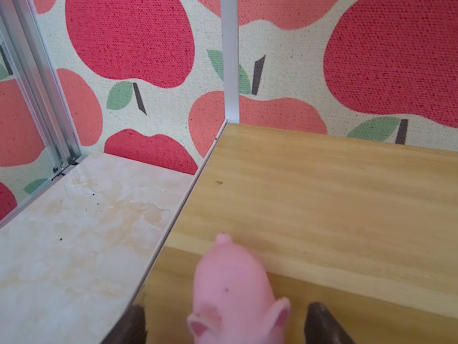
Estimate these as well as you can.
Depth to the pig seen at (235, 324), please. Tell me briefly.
Estimated at 8.7 centimeters.
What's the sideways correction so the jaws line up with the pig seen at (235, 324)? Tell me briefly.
About 0.4 centimeters right.
